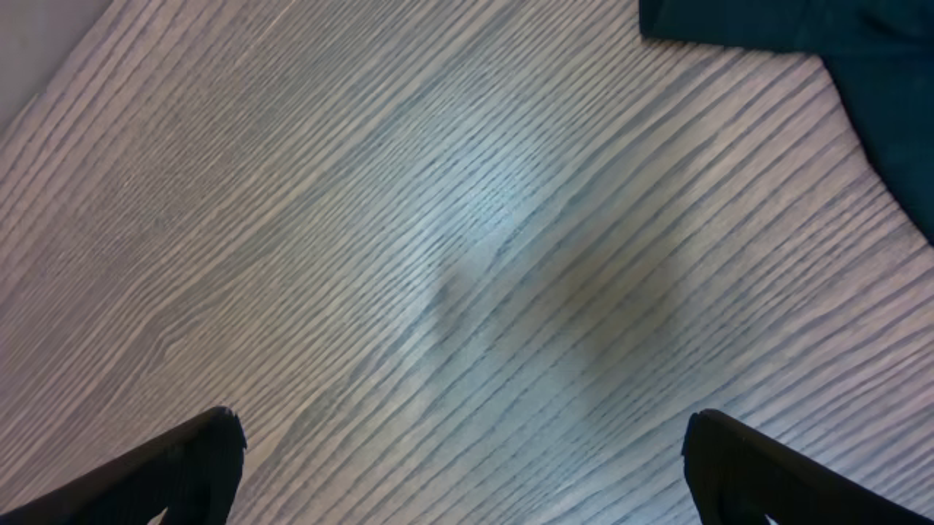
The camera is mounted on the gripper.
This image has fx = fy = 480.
the dark cloth seen at (870, 35) side relative to gripper (left/right):
right
depth to the dark cloth seen at (870, 35):
0.208 meters
